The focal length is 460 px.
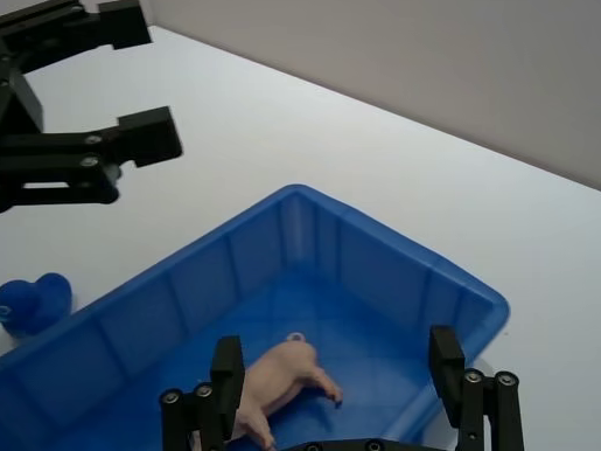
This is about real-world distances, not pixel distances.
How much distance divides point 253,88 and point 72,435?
46.1 centimetres

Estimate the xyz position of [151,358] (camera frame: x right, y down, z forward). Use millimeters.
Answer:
(-96, 86, 300)

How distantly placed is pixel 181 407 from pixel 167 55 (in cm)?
65.8

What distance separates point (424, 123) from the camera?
546 millimetres

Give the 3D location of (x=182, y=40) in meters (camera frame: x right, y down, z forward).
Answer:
(-0.188, -0.296, 0.743)

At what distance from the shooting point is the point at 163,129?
16.0 centimetres

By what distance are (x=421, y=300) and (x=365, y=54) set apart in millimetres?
371

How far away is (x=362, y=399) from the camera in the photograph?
0.938ft

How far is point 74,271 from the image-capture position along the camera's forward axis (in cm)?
39.3

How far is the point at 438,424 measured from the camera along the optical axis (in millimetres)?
269

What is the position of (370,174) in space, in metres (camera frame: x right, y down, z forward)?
(0.072, -0.052, 0.465)

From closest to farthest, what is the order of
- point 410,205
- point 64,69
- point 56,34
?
point 56,34 → point 410,205 → point 64,69

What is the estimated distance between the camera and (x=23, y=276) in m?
0.390

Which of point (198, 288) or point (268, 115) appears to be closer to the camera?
point (198, 288)

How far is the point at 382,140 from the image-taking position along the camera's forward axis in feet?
1.671

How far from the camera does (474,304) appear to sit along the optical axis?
25.6 cm

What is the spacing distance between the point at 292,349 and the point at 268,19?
50.6cm

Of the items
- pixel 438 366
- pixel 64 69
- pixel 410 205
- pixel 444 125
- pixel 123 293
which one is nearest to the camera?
pixel 438 366

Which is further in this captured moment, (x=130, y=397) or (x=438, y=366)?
(x=130, y=397)

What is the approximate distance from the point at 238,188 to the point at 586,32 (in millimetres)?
350

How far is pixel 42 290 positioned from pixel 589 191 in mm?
481

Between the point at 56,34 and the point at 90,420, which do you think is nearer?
the point at 56,34

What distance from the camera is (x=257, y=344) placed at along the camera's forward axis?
316 mm
